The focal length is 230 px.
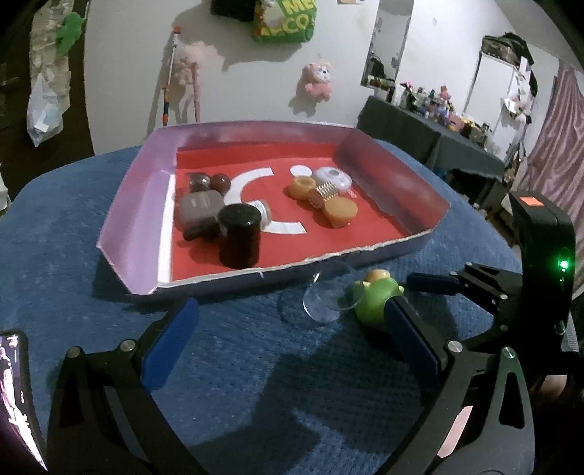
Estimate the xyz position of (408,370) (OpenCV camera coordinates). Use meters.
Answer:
(0.096, 0.110, 0.138)

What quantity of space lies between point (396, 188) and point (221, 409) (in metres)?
0.308

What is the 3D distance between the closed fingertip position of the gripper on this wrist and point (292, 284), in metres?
0.057

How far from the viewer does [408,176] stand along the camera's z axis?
25.4cm

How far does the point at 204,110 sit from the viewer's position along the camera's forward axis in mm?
1102

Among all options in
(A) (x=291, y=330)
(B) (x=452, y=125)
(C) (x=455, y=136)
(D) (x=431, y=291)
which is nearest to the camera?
(A) (x=291, y=330)

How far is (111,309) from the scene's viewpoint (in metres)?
0.135

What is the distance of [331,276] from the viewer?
7.73 inches

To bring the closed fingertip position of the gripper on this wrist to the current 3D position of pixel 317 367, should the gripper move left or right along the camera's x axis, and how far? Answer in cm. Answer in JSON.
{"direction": "right", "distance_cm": 2.0}

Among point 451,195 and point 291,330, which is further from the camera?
point 451,195

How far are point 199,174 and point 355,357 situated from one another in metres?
0.242

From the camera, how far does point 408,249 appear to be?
22.4cm

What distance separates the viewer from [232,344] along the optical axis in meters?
0.142

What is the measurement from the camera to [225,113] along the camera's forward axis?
115.7cm

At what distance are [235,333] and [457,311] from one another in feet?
0.731

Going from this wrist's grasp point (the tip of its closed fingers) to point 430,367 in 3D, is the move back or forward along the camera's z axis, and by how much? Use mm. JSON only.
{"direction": "back", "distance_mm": 72}

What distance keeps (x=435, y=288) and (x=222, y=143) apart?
0.317 meters

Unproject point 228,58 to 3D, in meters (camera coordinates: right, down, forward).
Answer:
(-0.333, -0.956, 0.921)

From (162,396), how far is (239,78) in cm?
136.4

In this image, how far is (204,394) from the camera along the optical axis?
11.2 cm

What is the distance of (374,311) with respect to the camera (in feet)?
0.498

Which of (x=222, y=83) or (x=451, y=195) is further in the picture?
(x=222, y=83)

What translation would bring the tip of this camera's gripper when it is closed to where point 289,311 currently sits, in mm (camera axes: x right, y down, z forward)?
(0, 26, 39)

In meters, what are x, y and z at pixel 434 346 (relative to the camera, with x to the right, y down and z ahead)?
(0.053, 0.042, 0.063)

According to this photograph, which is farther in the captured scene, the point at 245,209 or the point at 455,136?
the point at 455,136

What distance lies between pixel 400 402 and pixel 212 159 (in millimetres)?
350

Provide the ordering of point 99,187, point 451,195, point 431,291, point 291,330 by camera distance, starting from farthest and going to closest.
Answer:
point 451,195, point 99,187, point 431,291, point 291,330
